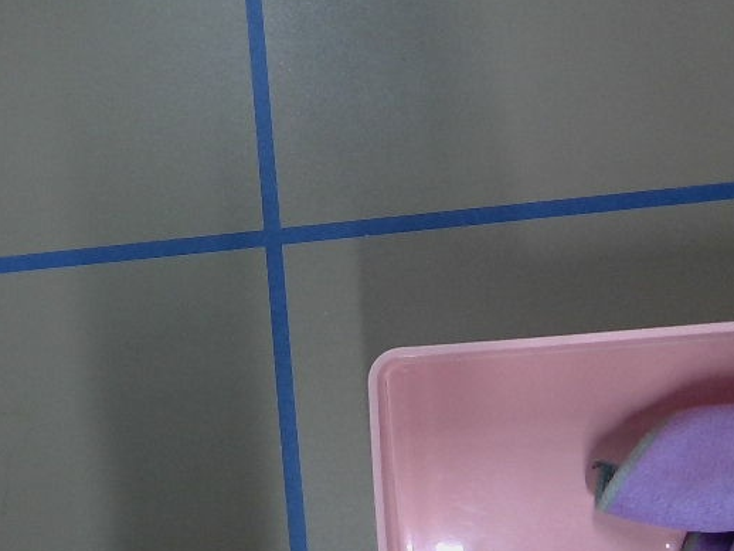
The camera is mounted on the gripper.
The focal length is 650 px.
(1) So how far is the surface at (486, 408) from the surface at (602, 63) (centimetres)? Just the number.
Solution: 22.0
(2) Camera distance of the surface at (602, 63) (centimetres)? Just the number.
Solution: 40.5
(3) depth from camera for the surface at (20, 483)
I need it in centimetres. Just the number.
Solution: 38.0
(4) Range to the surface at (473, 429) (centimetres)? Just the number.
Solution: 38.2
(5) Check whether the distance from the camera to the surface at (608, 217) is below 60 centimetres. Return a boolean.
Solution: True
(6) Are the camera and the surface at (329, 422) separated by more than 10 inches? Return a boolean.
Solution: True
